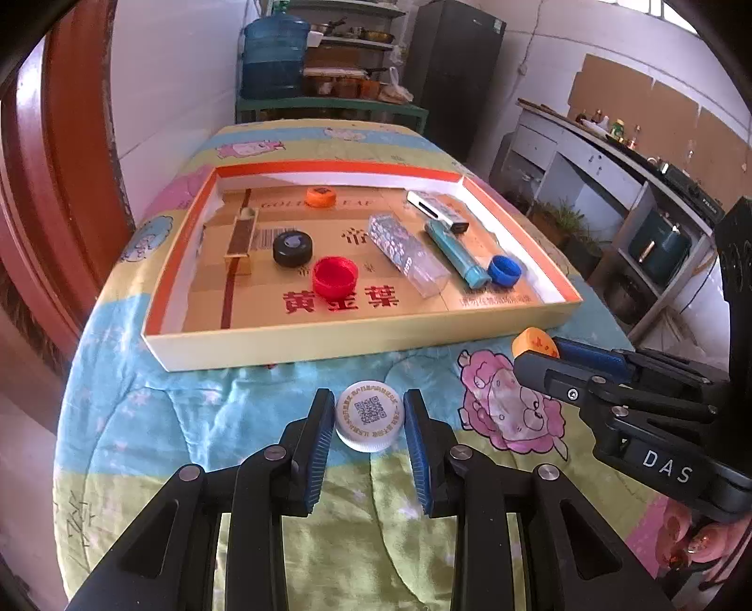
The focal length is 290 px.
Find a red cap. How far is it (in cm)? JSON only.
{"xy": [335, 274], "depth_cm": 19.8}
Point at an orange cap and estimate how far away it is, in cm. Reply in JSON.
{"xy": [317, 196], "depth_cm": 25.8}
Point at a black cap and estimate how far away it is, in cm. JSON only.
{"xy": [293, 246], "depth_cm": 19.7}
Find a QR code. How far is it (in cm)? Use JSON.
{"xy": [369, 410], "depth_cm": 11.7}
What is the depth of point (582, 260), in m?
1.048
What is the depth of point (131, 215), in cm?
21.7
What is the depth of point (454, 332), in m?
0.171
